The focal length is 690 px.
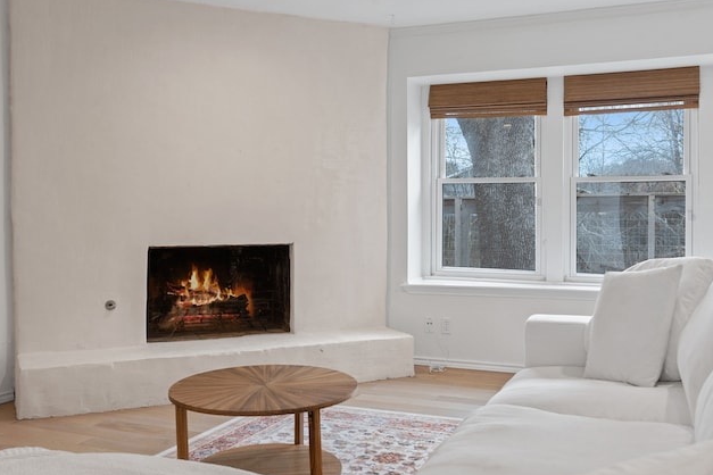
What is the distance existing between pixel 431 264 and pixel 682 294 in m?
2.53

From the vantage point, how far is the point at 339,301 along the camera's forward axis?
470 centimetres

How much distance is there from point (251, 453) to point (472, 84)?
3.09 metres

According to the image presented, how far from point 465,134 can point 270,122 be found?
145cm

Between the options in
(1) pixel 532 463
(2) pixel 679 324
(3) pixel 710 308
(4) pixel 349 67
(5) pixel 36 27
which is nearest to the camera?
(1) pixel 532 463

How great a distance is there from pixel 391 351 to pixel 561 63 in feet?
7.06

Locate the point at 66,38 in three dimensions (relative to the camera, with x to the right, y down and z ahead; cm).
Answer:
(-168, -115, 399)

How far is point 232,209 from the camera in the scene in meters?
4.40

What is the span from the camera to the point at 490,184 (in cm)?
493

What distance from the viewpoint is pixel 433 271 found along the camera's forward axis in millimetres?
5077

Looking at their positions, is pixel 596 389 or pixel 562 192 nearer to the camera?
pixel 596 389

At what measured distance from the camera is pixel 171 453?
308cm

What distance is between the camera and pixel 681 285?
266 cm

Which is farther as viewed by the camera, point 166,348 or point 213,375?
point 166,348

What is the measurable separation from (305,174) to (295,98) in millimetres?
504

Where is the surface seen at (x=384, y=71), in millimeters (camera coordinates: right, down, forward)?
(197, -1157, 4782)

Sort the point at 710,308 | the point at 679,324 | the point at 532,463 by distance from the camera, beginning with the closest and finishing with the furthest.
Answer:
the point at 532,463 < the point at 710,308 < the point at 679,324

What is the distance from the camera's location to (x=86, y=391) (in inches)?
148

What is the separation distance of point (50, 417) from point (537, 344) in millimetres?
2554

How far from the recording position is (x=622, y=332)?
264 centimetres

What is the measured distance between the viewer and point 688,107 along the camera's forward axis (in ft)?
14.3

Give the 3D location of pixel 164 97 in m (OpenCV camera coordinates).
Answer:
(-1.18, -0.86, 4.21)

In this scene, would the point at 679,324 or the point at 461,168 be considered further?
the point at 461,168
